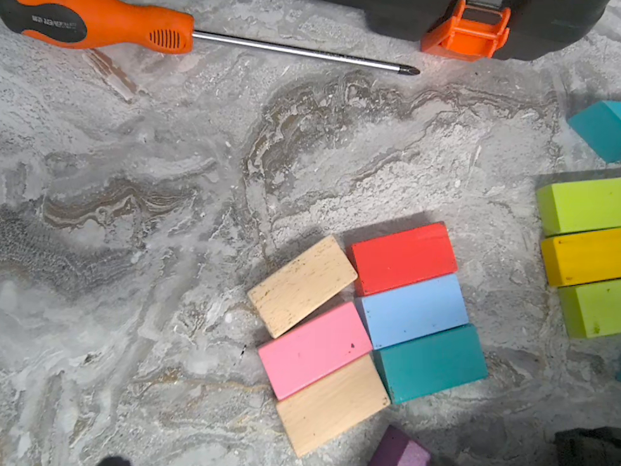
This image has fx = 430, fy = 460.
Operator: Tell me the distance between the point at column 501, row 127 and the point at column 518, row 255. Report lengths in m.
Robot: 0.082
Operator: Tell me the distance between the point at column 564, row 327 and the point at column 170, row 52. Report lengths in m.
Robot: 0.295
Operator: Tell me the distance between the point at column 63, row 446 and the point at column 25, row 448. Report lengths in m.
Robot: 0.019
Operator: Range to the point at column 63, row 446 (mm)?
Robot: 219
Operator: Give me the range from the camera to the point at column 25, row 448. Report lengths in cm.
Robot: 21.6
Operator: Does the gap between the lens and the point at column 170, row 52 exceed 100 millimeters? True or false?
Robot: True
